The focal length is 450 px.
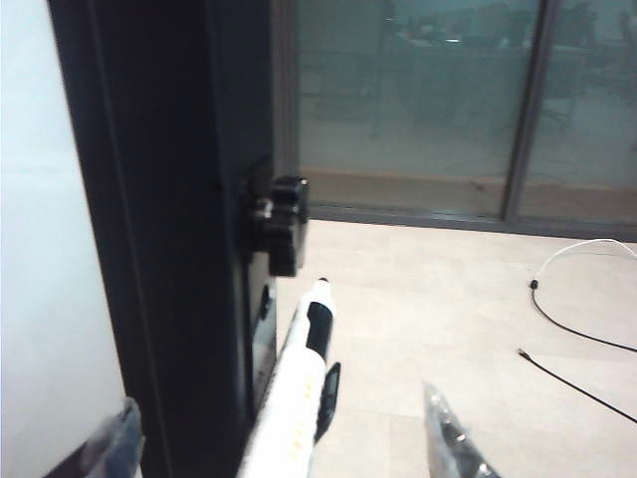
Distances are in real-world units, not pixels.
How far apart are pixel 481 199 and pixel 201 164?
221.8 centimetres

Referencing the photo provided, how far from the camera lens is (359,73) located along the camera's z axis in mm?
1947

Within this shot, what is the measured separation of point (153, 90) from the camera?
0.07m

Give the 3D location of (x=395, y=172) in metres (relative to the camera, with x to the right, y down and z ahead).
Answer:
(0.336, -0.305, 2.129)

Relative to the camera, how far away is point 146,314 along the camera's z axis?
3.76 inches

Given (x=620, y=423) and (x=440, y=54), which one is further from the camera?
(x=440, y=54)

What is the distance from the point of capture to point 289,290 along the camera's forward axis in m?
1.65

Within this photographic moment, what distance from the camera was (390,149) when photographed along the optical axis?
208.3cm

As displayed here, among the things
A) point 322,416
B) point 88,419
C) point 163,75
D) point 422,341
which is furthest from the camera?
point 422,341

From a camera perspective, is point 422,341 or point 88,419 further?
point 422,341

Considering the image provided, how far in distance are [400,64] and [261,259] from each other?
78.33 inches

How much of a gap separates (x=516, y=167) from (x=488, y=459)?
1374 millimetres

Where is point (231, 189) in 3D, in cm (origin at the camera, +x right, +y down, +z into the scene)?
(-1.7, -0.9, 8.3)

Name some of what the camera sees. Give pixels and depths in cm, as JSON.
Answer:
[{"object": "slim white-barrelled marker", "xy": [299, 384], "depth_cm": 11.7}, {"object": "narrow black shelf", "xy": [184, 239], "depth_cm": 8.5}]

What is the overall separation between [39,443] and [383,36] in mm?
1817

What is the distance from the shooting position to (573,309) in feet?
5.39

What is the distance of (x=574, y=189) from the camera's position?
2.09m

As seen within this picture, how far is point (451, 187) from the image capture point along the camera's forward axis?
2.14 m
